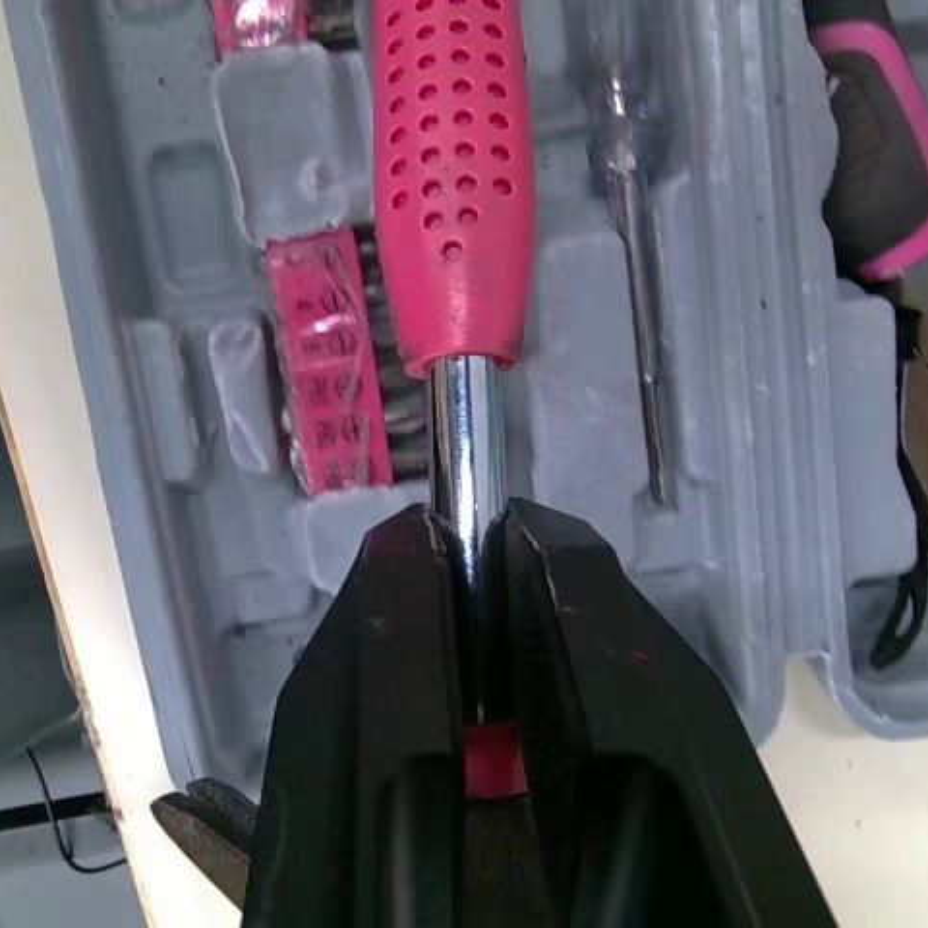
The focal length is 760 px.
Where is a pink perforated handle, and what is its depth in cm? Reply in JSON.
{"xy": [453, 144], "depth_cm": 10.0}
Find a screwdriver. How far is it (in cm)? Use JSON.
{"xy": [613, 29], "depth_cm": 13.2}
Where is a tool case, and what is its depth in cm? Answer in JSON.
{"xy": [188, 159], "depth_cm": 14.2}
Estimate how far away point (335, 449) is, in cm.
14.3
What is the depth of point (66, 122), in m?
0.13
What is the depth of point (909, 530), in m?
0.14
